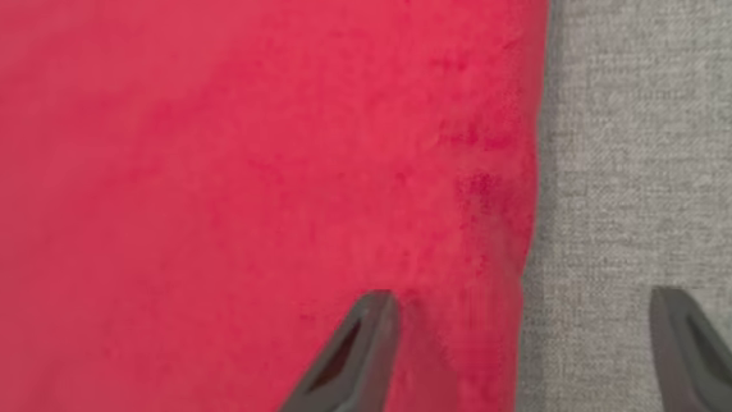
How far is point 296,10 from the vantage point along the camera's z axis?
0.452 ft

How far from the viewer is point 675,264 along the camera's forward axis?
4.84 inches

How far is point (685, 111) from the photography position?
12.5 centimetres

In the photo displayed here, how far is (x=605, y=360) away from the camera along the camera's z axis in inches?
5.02

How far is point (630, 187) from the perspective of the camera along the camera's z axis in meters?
0.128

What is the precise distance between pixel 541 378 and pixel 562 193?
0.135 ft

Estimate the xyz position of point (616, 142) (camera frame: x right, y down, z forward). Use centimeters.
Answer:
(5.3, -1.4, 13.0)

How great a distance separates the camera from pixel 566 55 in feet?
0.446

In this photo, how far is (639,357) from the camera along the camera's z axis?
124mm

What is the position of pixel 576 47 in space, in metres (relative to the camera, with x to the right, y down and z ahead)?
(0.046, -0.035, 0.135)

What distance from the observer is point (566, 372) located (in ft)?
0.431

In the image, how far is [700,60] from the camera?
12.4 centimetres

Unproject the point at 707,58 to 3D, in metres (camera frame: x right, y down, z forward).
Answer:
(0.071, -0.032, 0.124)

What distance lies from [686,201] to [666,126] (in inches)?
0.66
